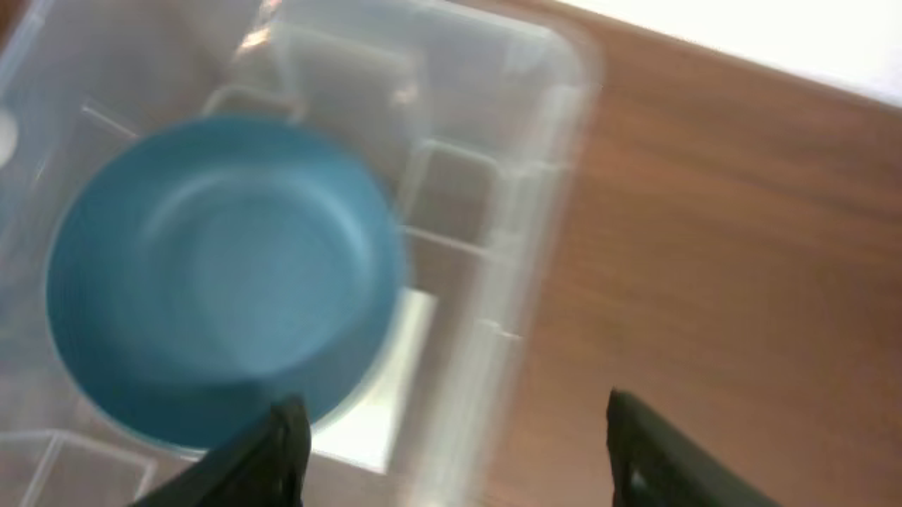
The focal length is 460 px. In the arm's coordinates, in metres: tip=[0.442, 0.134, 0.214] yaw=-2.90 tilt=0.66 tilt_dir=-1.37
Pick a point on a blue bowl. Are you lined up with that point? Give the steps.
Blue bowl: pixel (219, 304)
Where the gripper would land if lowered straight down: (437, 377)
Error right in the image: about -0.147 m
Error up in the image: about 0.046 m
Image right, in the arm's axes = (cos(yaw), sin(yaw)) = (cos(-2.90), sin(-2.90)) = (-0.971, -0.239)
Image up, in the arm's axes = (-sin(yaw), cos(yaw)) = (0.239, -0.971)
Move = error right * image right + error up * image up = -0.147 * (-0.971, -0.239) + 0.046 * (0.239, -0.971) = (0.154, -0.010) m
New position = tip + move = (0.442, 0.134) + (0.154, -0.010) = (0.596, 0.124) m
Distance to move = sqrt(0.154^2 + (-0.010)^2) = 0.154 m
Lined up (within 0.02 m)? 0.154 >= 0.02, so no
